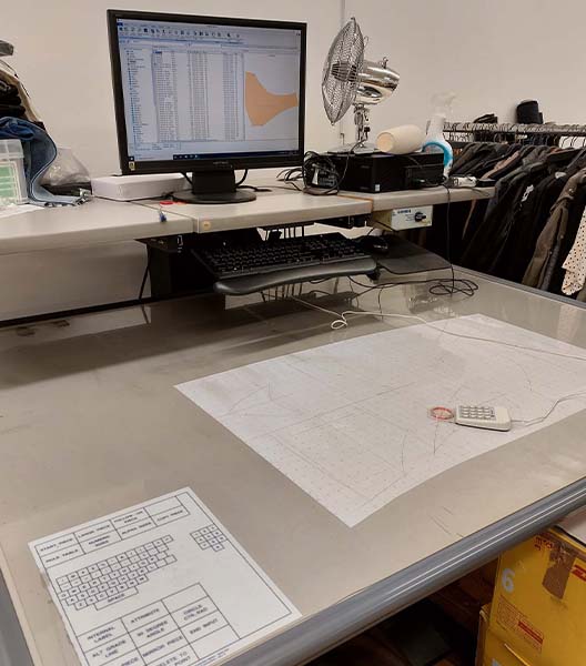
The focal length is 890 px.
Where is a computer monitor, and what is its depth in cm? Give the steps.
Location: (208, 97)
Edges: (112, 72), (303, 123)
Size in the image = sqrt((303 - 112)^2 + (123 - 72)^2) = 198 px
Real size: about 46.8 cm
Depth = focal length * real size / size in the image = 890 * 46.8 / 198 = 210.4 cm
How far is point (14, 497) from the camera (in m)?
1.565
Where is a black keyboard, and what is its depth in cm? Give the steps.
Location: (279, 261)
Edges: (201, 261), (372, 259)
Size in the image = sqrt((372 - 201)^2 + (261 - 259)^2) = 171 px
Real size: about 42.0 cm
Depth = focal length * real size / size in the image = 890 * 42.0 / 171 = 218.6 cm
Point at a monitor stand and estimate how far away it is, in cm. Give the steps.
Location: (213, 189)
Edges: (173, 192), (253, 192)
Size in the image = 253 - 173 = 80 px
Real size: about 19.8 cm
Depth = focal length * real size / size in the image = 890 * 19.8 / 80 = 220.3 cm
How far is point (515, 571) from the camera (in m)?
1.760
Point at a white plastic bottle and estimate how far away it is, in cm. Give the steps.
Location: (438, 130)
Edges: (442, 93), (444, 175)
Size in the image = sqrt((444 - 442)^2 + (175 - 93)^2) = 82 px
Real size: about 24.4 cm
Depth = focal length * real size / size in the image = 890 * 24.4 / 82 = 264.8 cm
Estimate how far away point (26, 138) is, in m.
2.066
